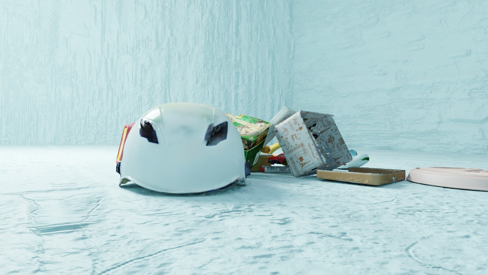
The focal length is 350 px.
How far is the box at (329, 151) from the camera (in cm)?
77.2
